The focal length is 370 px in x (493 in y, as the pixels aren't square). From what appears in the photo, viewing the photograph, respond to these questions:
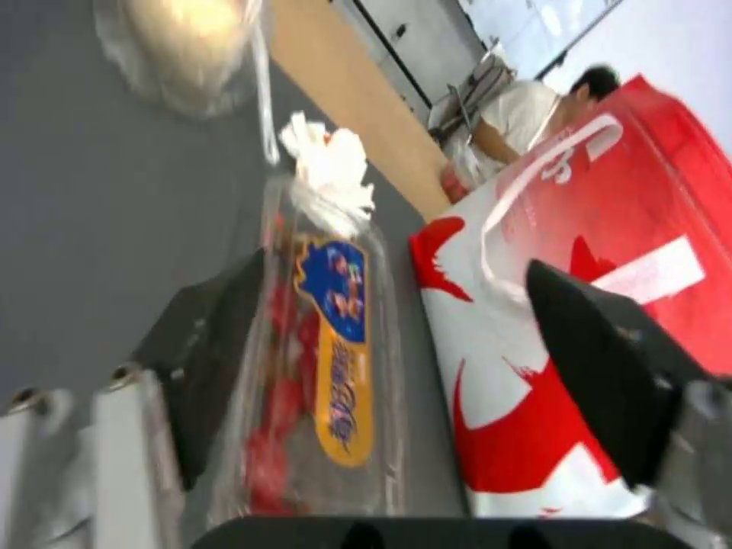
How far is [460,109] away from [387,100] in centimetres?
182.2

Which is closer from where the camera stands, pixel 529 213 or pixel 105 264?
pixel 105 264

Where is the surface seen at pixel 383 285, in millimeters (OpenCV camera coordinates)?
(22, 6, 407)

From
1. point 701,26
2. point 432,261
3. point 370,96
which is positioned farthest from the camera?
point 701,26

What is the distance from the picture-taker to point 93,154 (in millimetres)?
214

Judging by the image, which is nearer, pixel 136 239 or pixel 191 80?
pixel 136 239

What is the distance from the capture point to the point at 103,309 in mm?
189

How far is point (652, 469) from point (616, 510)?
0.946ft

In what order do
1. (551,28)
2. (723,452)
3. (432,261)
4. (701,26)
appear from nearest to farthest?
1. (723,452)
2. (432,261)
3. (701,26)
4. (551,28)

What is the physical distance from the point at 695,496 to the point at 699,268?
25.1 centimetres

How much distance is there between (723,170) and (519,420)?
203mm

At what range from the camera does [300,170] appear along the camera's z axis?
0.34 m

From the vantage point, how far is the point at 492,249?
0.38 metres

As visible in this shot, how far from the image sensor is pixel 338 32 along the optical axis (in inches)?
24.88

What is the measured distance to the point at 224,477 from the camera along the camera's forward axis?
0.20 meters

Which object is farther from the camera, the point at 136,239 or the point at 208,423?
the point at 136,239

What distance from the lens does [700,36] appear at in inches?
109.02

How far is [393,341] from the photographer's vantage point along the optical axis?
0.37m

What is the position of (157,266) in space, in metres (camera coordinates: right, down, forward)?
(-0.121, -0.005, 0.219)

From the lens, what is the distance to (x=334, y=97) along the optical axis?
0.51 metres

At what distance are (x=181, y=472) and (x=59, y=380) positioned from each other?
0.426 ft

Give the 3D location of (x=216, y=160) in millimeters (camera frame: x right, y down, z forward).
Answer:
(-114, -68, 287)

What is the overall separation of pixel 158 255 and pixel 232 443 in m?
0.10
